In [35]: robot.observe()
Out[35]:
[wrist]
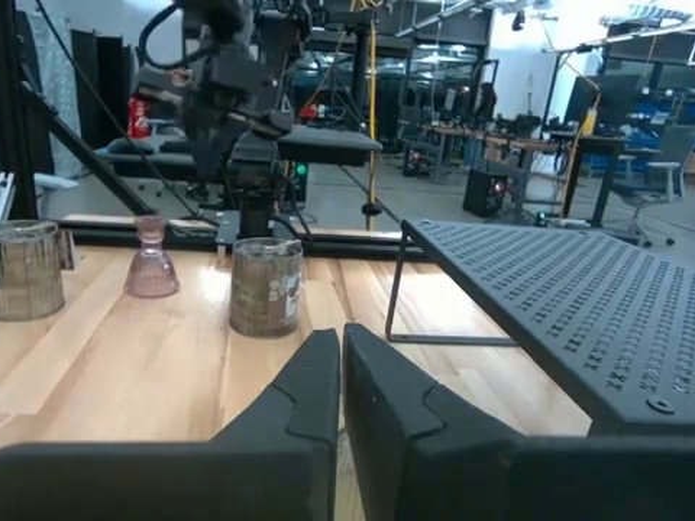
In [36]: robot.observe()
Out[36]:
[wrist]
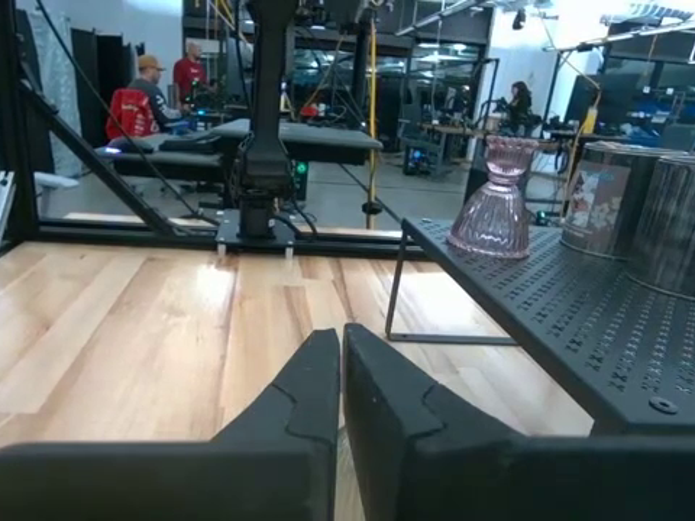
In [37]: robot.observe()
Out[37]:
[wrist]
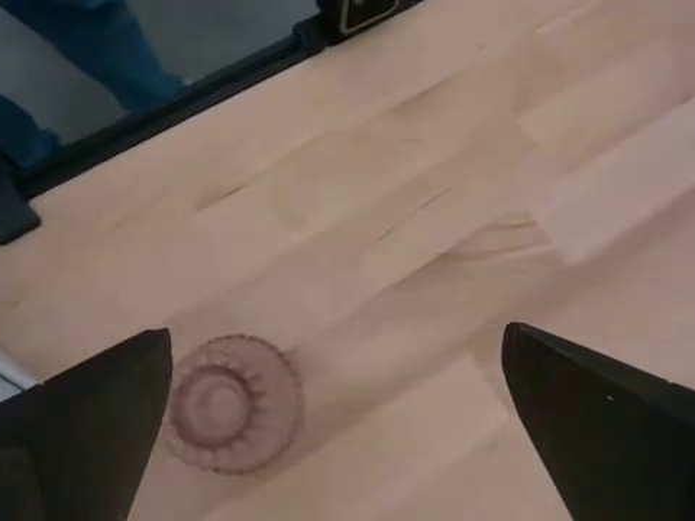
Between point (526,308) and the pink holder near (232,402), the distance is 183 mm.
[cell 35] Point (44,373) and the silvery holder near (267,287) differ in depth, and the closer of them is point (44,373).
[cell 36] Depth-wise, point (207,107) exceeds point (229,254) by 3185 mm.
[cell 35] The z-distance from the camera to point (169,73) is 473 mm.
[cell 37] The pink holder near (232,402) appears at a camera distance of 152 mm.
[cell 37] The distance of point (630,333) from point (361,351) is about 151 mm.
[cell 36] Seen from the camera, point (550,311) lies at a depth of 297 mm.
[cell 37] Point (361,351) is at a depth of 253 mm.
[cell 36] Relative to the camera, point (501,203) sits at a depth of 395 mm.
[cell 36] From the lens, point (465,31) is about 4599 mm away.
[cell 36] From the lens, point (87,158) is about 656 mm away.
